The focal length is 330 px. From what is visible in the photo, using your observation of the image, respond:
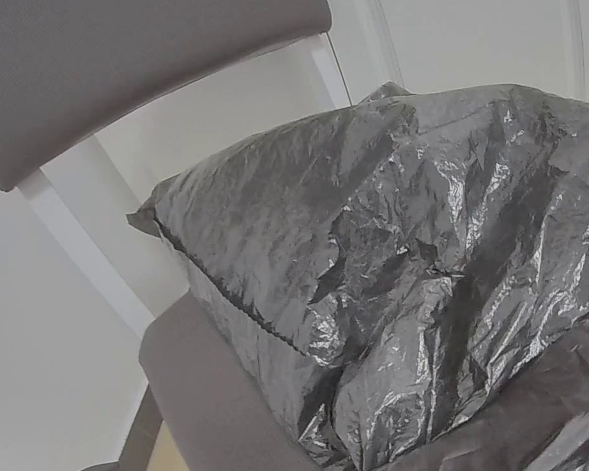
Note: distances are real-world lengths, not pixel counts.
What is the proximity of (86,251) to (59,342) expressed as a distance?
41.9cm

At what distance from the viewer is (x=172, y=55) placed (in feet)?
0.872

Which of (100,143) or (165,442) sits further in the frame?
(165,442)

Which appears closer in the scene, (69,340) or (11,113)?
(11,113)

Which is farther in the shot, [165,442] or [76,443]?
[165,442]

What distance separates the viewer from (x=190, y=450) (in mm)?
166

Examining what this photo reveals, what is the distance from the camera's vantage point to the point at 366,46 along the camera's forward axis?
1.373 ft

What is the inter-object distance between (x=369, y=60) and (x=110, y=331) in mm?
715

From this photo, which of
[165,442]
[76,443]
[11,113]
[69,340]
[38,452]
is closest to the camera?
[11,113]

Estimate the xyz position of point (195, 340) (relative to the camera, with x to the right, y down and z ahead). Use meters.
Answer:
(-0.078, 0.080, 0.242)

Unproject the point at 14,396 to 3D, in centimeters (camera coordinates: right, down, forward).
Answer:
(-47.6, 24.8, 39.9)

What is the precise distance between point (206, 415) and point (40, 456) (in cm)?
51.5

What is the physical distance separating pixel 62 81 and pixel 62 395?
56.1 cm

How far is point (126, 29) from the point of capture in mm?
237

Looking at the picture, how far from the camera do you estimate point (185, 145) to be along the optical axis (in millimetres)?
516

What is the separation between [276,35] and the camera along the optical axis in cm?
33.4

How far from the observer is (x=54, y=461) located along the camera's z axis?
16.19 inches

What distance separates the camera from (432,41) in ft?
1.323

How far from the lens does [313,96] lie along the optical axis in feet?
1.482

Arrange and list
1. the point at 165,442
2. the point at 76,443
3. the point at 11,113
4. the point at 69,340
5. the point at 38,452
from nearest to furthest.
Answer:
1. the point at 11,113
2. the point at 38,452
3. the point at 76,443
4. the point at 69,340
5. the point at 165,442

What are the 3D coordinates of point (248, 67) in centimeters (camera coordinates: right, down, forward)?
(-6.0, -23.1, 44.0)

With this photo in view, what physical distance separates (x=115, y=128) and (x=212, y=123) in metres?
0.170

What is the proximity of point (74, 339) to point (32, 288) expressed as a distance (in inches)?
5.28
